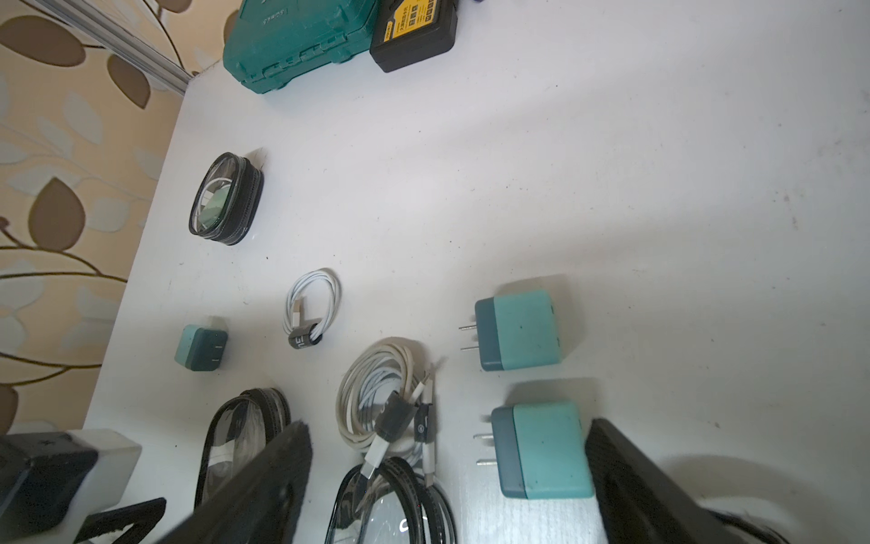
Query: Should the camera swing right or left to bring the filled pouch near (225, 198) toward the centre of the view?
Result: Left
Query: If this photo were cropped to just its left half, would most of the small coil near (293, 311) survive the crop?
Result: Yes
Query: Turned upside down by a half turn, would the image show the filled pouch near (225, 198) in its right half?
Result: Yes
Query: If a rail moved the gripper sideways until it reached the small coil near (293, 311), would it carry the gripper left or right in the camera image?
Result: Left
